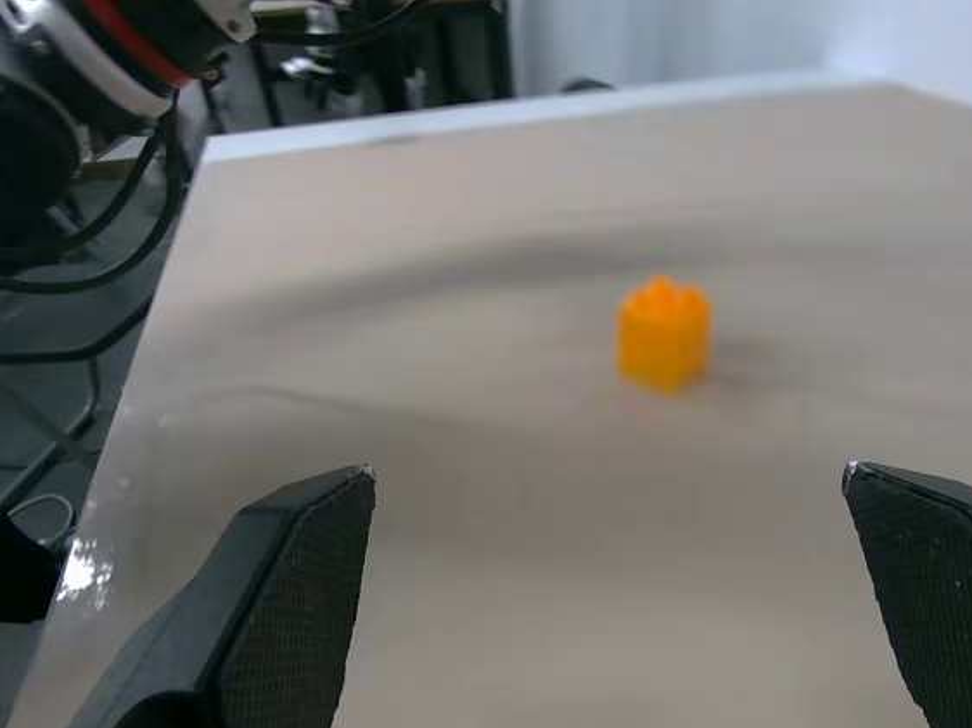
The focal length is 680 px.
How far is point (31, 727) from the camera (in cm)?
19.7
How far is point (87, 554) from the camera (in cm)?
25.1
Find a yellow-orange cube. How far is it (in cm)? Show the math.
Pixel: (663, 317)
Edge pixels: (661, 389), (667, 277)
Apparent size = sqrt((667 - 661)**2 + (389 - 277)**2) = 112 px
Physical size ~ 5.1 cm
Distance = focal length * physical size / apparent size = 680 * 5.1 / 112 = 31.0 cm
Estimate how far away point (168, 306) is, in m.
0.412
